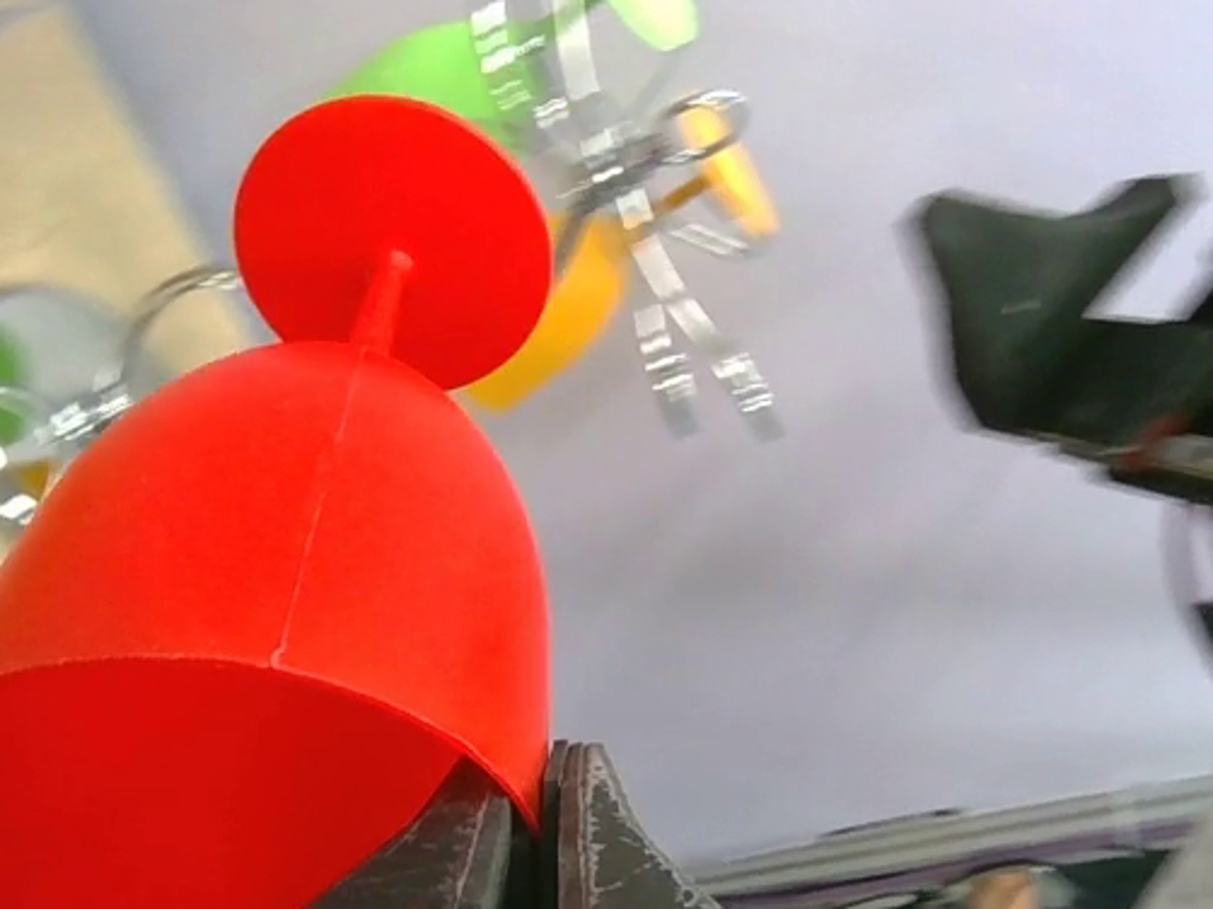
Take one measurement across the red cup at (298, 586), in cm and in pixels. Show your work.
True size ≈ 6.8 cm
Edge pixels: (87, 451), (544, 745)
Size in pixels = sqrt((544 - 87)^2 + (745 - 451)^2) = 543 px
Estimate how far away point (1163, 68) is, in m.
0.544
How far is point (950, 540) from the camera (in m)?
0.696
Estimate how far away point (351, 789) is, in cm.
12.5
